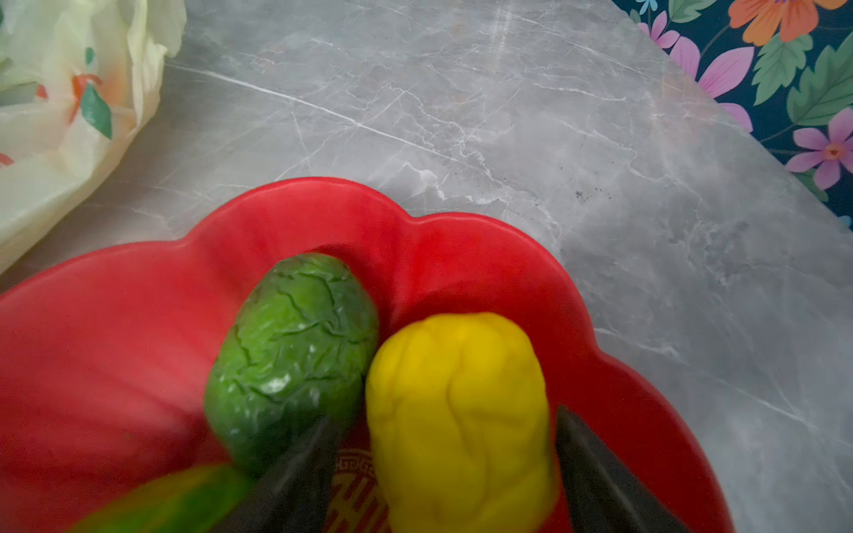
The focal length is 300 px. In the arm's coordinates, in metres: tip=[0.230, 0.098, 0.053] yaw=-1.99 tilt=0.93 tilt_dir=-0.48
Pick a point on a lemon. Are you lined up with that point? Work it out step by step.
Lemon: pixel (461, 392)
Where the gripper would land if lowered vertically: (441, 428)
Gap right in the image ≈ 0.005 m
Gap up in the image ≈ 0.009 m
Image right, in the arm's axes = (cos(yaw), sin(yaw)) = (cos(-1.99), sin(-1.99)) = (-0.407, -0.913)
Image up, in the arm's axes = (-sin(yaw), cos(yaw)) = (0.913, -0.407)
Move = gap right × image right + gap up × image up = 0.005 × (-0.407, -0.913) + 0.009 × (0.913, -0.407) = (0.006, -0.008) m
Goal = tip + move = (0.230, 0.098) + (0.006, -0.008) = (0.236, 0.090) m
Length of the move = √(0.006² + (-0.008)²) = 0.010 m
Lined up (within 0.02 m)? 0.010 < 0.02, so yes
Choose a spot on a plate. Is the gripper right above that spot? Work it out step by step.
Plate: pixel (139, 300)
Where the gripper would land if lowered vertically: (441, 428)
Gap right in the image ≈ -0.112 m
Gap up in the image ≈ 0.040 m
Image right, in the arm's axes = (cos(yaw), sin(yaw)) = (cos(-1.99), sin(-1.99)) = (-0.407, -0.913)
Image up, in the arm's axes = (-sin(yaw), cos(yaw)) = (0.913, -0.407)
Move = gap right × image right + gap up × image up = -0.112 × (-0.407, -0.913) + 0.040 × (0.913, -0.407) = (0.082, 0.086) m
Goal = tip + move = (0.230, 0.098) + (0.082, 0.086) = (0.312, 0.184) m
Length of the move = √(0.082² + 0.086²) = 0.119 m
Lined up (within 0.02 m)? 0.119 ≥ 0.02, so no
